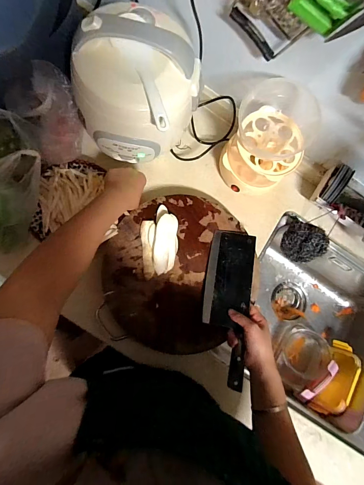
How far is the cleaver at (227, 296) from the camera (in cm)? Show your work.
Opposite edges: (243, 233), (227, 387)
Actual size ≈ 30.6 cm
Size in the image = √((243 - 227)² + (387 - 233)²) = 155 px
Focal length ≈ 290 px
Distance from the camera = focal length · actual size / size in the image = 290 · 30.6 / 155 = 57.3 cm
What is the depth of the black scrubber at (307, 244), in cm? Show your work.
Opposite edges: (280, 242), (329, 242)
Actual size ≈ 12.0 cm
Size in the image = 329 - 280 = 49 px
Distance from the camera = focal length · actual size / size in the image = 290 · 12.0 / 49 = 71.0 cm
